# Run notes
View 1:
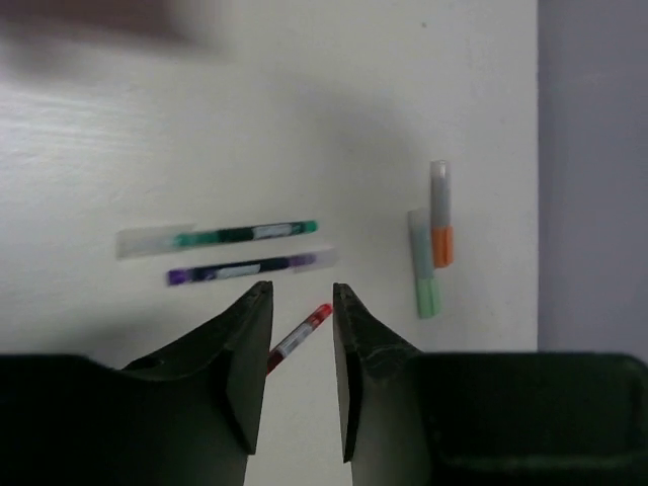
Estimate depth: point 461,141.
Point 461,141 is at a depth of 48.6 centimetres.
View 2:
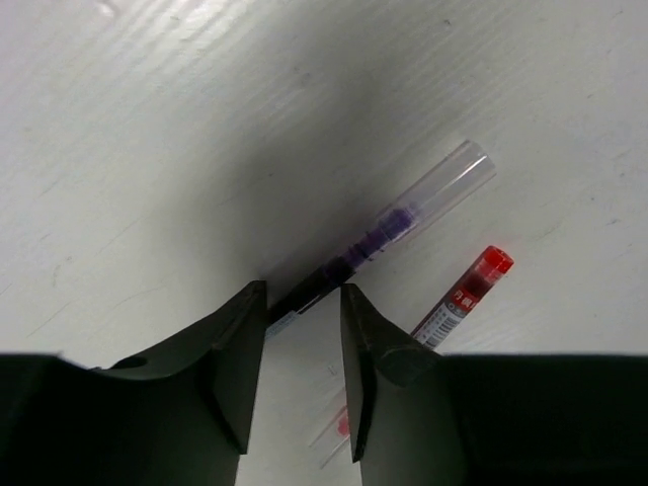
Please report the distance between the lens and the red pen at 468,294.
The distance between the lens and the red pen at 468,294 is 14.9 centimetres.
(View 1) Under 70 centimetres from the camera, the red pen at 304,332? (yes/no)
Yes
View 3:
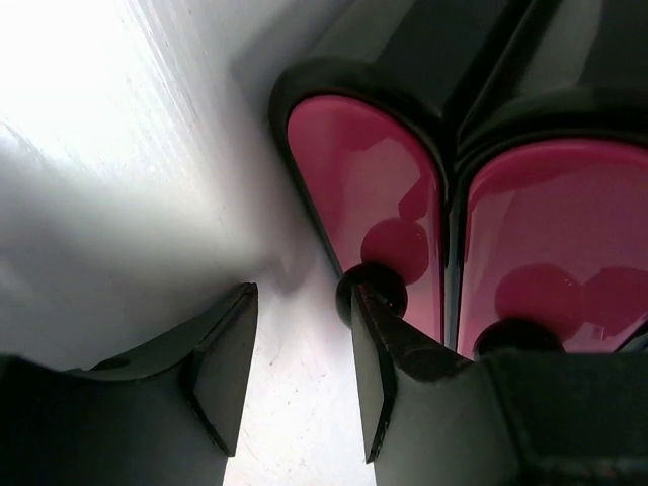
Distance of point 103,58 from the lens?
The camera is separated from point 103,58 by 8.5 centimetres.
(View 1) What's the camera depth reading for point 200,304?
The photo places point 200,304 at a depth of 24.4 centimetres.
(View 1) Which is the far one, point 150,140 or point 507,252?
Looking at point 150,140 and point 507,252, the one further back is point 507,252.
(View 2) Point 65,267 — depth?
Point 65,267 has a depth from the camera of 14.3 centimetres.
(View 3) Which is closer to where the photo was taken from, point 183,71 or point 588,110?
For point 183,71 versus point 588,110, closer to the camera is point 588,110.
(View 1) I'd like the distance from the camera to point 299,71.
The z-distance from the camera to point 299,71 is 29.3 centimetres.
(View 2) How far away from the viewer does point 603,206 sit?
Measured from the camera, point 603,206 is 13.9 centimetres away.
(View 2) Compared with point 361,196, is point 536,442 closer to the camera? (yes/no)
Yes
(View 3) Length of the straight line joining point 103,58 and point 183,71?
A straight line from point 103,58 to point 183,71 would be 2.1 centimetres long.
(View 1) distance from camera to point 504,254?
The camera is separated from point 504,254 by 60.6 centimetres.
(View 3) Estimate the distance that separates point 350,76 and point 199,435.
The 3D distance between point 350,76 and point 199,435 comes to 8.5 centimetres.
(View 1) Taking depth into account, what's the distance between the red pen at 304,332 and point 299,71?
Between the red pen at 304,332 and point 299,71, the distance is 19.4 centimetres.
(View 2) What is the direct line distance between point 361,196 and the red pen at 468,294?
The distance from point 361,196 to the red pen at 468,294 is 5.6 centimetres.
